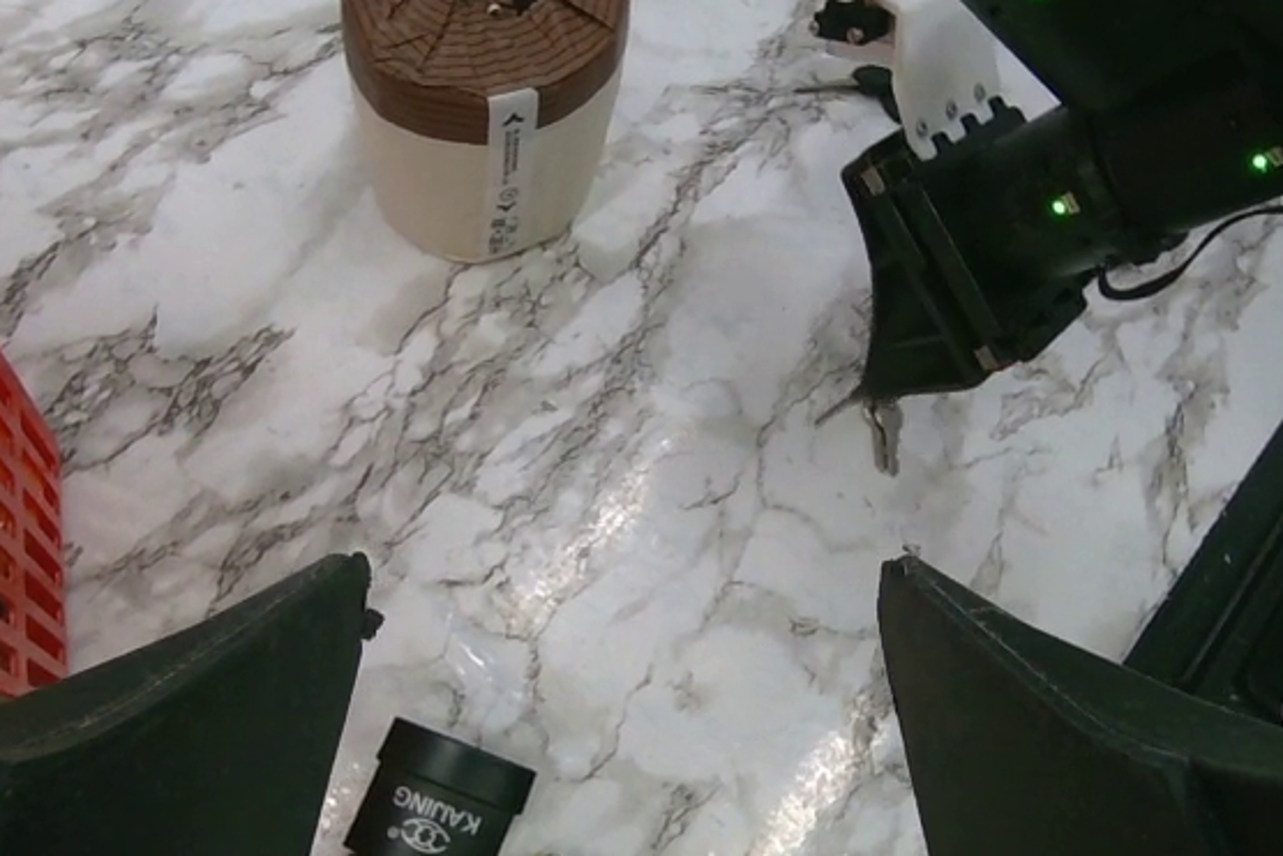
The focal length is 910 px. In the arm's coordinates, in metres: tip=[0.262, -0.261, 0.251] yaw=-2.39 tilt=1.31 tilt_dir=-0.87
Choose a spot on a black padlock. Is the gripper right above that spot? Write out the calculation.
Black padlock: pixel (439, 806)
Spot straight below the gripper: (528, 751)
Offset right in the image ≈ -0.031 m
Offset up in the image ≈ -0.023 m
Image right, in the arm's axes = (cos(yaw), sin(yaw)) = (cos(-2.39), sin(-2.39)) = (-0.731, -0.683)
Image up, in the arm's axes = (-sin(yaw), cos(yaw)) = (0.683, -0.731)
Move = offset right × image right + offset up × image up = -0.031 × (-0.731, -0.683) + (-0.023) × (0.683, -0.731) = (0.007, 0.038) m
New position = tip + move = (0.262, -0.261) + (0.007, 0.038) = (0.269, -0.223) m
Distance to move = √(0.007² + 0.038²) = 0.039 m
Lined up (within 0.02 m)? 0.039 ≥ 0.02, so no
